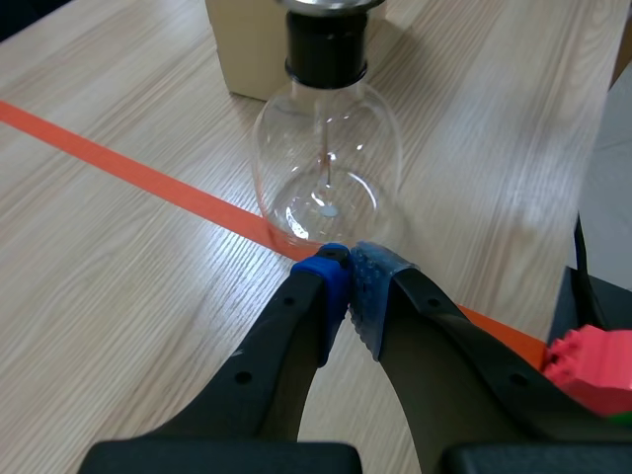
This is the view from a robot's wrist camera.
the red block at 592,360 depth from viewpoint = 196 millimetres
point 134,402 or point 475,183 nearer camera = Point 134,402
distance from camera to point 213,210 = 289 millimetres
